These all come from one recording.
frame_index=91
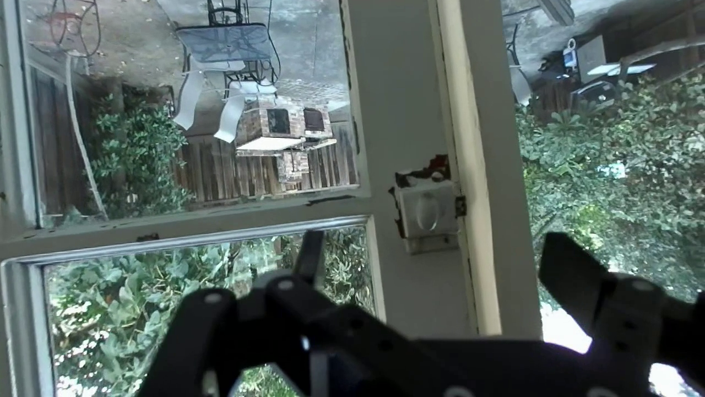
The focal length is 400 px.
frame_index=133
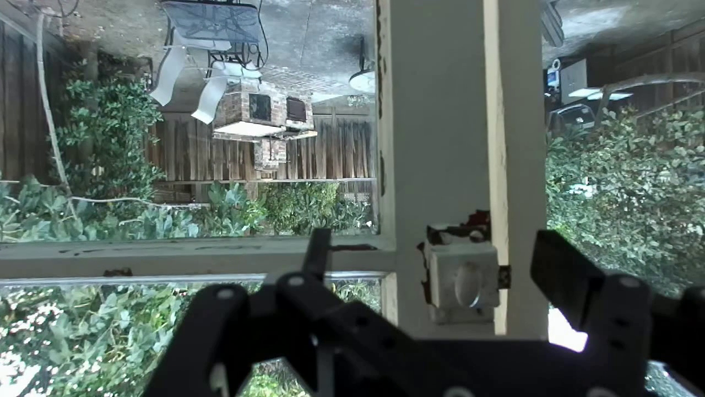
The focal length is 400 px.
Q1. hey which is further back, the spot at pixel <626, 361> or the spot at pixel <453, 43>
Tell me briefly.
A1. The spot at pixel <453, 43> is the more distant one.

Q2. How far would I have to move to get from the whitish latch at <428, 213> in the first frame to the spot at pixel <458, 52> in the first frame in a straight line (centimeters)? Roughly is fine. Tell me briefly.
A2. Around 19 cm, point to point.

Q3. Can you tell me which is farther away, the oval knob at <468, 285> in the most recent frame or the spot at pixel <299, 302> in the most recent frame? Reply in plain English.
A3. Looks like the oval knob at <468, 285> in the most recent frame.

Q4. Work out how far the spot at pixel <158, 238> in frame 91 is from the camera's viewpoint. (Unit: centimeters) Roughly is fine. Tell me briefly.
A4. I'd estimate 25 cm.

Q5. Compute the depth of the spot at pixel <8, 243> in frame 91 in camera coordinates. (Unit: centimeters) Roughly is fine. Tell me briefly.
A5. Its depth is about 25 cm.

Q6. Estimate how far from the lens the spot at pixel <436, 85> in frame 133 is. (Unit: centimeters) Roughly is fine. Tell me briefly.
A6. I'd estimate 20 cm.

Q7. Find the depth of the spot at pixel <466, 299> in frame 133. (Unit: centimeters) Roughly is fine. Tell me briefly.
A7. Around 17 cm.

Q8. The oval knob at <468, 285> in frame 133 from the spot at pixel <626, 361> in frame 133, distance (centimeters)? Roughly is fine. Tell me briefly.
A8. It comes to 9 cm.

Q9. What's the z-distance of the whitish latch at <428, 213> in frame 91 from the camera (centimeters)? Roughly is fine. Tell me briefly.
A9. It's 21 cm away.

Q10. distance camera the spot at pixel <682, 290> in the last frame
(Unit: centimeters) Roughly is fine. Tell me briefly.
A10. 200 cm.

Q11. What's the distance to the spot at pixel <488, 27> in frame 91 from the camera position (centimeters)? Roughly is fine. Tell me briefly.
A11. Estimated at 33 cm.

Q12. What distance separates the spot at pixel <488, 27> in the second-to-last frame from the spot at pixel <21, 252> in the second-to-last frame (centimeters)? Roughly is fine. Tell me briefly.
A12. Just about 37 cm.

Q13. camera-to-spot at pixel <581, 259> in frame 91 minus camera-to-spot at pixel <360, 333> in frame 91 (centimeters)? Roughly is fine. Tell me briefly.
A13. 4 cm behind.

